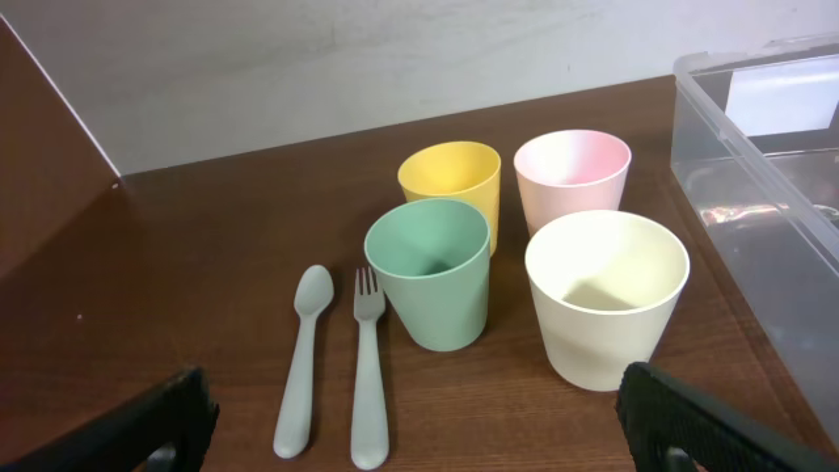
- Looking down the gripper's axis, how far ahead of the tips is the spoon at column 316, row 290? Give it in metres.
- ~0.230m.
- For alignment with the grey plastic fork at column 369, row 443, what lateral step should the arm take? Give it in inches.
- 1.2in to the left.
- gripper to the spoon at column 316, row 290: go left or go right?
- Left.
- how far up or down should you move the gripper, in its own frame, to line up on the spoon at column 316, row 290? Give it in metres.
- 0.125m down.
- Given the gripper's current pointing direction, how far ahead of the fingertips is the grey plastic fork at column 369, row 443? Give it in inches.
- ~3.8in.
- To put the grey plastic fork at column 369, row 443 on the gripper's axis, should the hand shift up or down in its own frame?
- Down.
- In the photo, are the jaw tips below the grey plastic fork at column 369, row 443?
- No.
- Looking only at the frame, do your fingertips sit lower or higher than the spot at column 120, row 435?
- Higher.
